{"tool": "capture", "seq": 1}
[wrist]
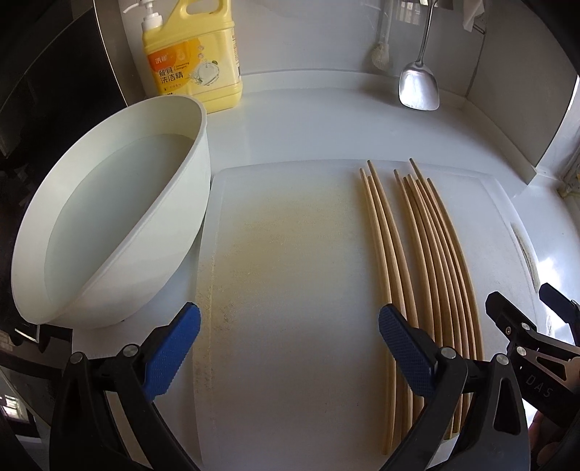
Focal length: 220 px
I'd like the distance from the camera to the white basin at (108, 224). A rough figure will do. approx. 7 inches
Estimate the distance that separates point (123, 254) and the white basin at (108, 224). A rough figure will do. approx. 5 inches
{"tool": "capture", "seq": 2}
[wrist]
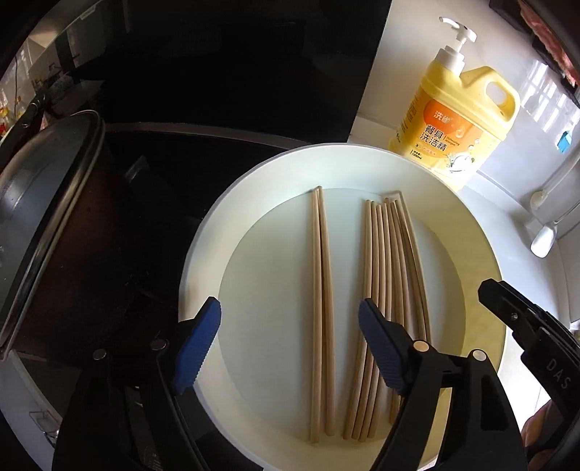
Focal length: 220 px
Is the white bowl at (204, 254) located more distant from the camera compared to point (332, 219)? no
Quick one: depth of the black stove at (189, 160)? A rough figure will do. approx. 11 inches
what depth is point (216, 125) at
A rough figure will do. approx. 12 inches
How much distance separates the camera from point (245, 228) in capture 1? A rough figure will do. approx. 7 inches
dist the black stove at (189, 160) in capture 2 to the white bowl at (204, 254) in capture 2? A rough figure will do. approx. 8 inches
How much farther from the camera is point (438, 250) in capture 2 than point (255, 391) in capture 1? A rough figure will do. 4 inches
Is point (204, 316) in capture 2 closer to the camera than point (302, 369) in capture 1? yes
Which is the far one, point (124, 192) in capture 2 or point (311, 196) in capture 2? point (311, 196) in capture 2
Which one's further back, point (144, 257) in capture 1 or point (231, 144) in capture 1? point (231, 144) in capture 1
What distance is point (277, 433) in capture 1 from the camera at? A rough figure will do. approx. 4 inches
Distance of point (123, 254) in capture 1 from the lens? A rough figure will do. approx. 4 inches
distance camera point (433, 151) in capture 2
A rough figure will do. approx. 9 inches
